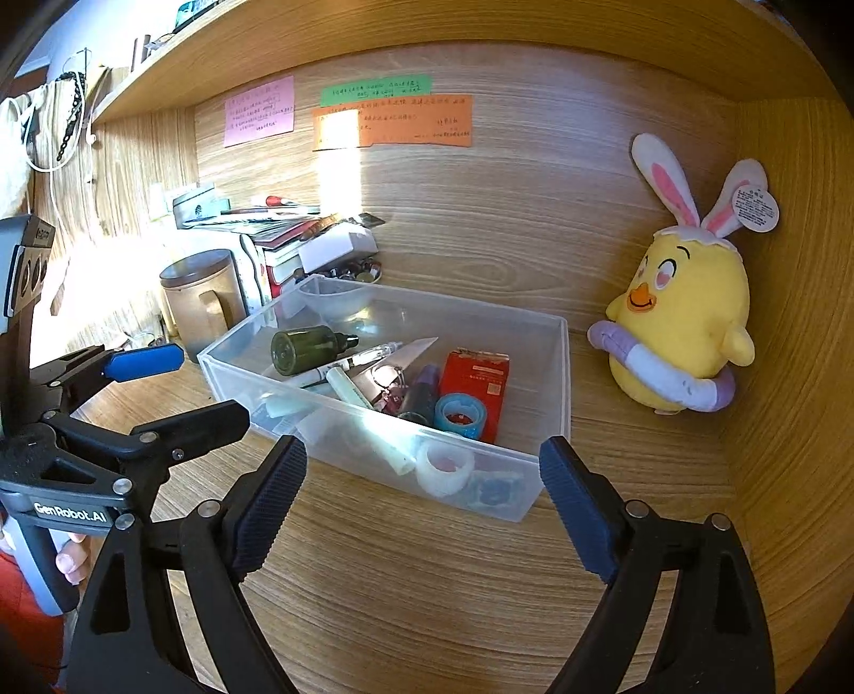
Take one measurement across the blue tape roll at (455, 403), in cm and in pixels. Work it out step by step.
Physical size ≈ 3.8 cm
Edges: (435, 406), (485, 421)
Size in pixels = sqrt((485 - 435)^2 + (421 - 406)^2) = 52 px
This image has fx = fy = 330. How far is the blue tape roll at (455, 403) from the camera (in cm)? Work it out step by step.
Depth = focal length * physical size / size in pixels = 330 * 3.8 / 52 = 24.1 cm
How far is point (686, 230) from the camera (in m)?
0.212
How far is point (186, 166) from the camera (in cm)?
38.7
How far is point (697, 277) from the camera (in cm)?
18.9
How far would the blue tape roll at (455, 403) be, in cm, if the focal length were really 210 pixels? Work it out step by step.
Depth = focal length * physical size / size in pixels = 210 * 3.8 / 52 = 15.3 cm
